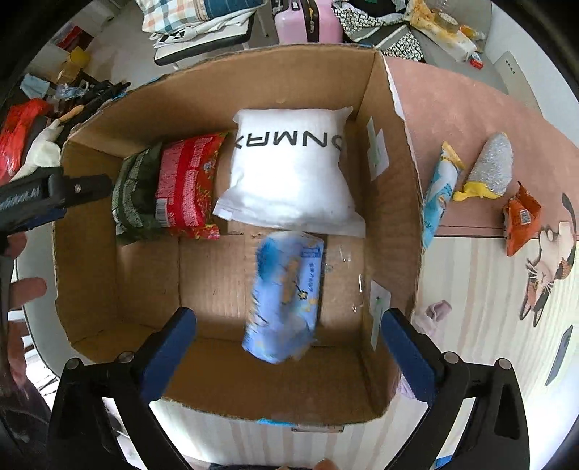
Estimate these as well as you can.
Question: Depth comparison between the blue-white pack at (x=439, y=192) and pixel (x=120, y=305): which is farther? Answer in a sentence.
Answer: Pixel (x=120, y=305) is deeper.

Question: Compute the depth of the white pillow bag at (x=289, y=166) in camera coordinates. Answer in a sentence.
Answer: I'd estimate 16 centimetres.

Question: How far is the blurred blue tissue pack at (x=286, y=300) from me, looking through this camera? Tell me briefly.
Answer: Close to 19 centimetres.

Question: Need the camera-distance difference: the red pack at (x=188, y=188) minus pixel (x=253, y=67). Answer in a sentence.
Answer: The red pack at (x=188, y=188) sits 7 centimetres further back.

